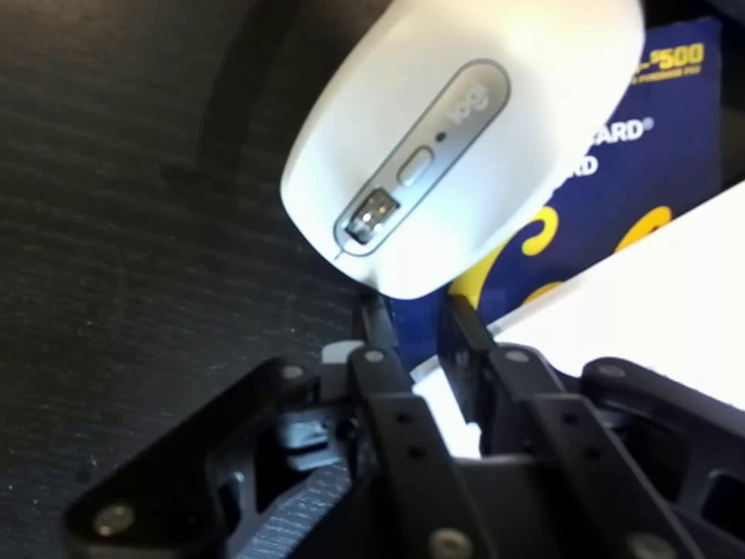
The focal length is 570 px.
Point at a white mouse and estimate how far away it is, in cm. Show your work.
Position in the image: (457, 139)
Opposite edges: (361, 40), (557, 186)
Size in the image = sqrt((557 - 361)**2 + (186 - 40)**2) = 244 px
Real size ~ 5.7 cm
Depth = focal length * real size / size in the image = 570 * 5.7 / 244 = 13.3 cm
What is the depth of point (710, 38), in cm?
15.0
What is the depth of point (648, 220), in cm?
16.3
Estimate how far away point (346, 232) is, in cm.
14.6
